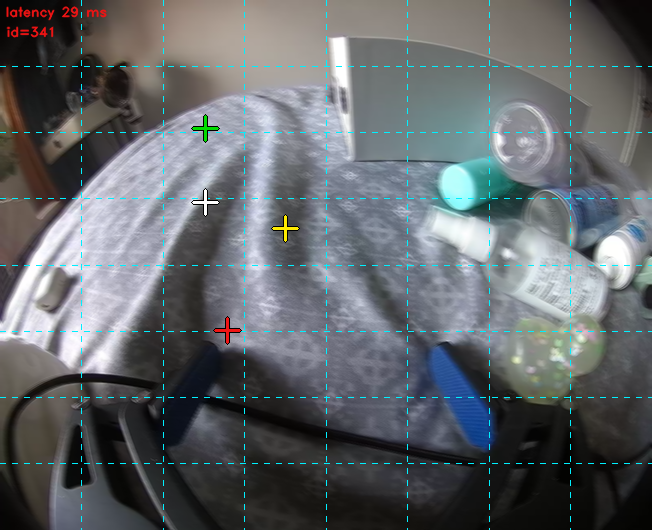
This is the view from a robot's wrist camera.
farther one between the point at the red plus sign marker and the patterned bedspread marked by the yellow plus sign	The patterned bedspread marked by the yellow plus sign.
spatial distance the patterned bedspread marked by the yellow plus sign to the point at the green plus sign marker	30.1 cm.
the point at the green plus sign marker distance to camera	31.0 cm.
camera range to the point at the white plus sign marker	16.3 cm.
